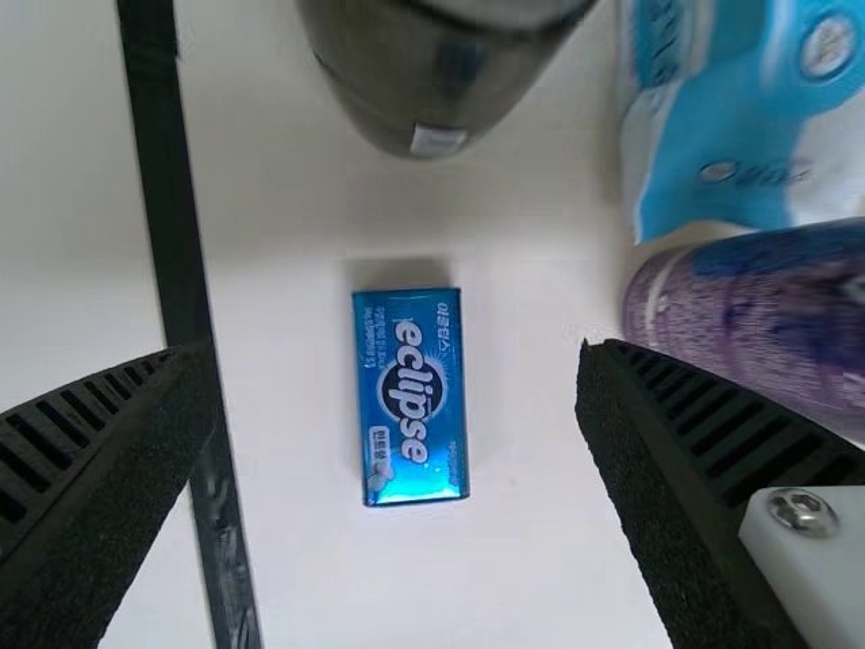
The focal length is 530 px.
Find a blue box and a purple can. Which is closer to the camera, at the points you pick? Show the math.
Blue box: pixel (407, 330), depth ≈ 18.5 cm
Purple can: pixel (761, 310), depth ≈ 14.2 cm
Comparison: 14.2 < 18.5
Closer: purple can
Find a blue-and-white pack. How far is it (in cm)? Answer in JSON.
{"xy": [744, 98], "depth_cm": 16.7}
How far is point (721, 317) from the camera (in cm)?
15.8
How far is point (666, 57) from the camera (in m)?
0.189
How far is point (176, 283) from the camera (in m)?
0.200
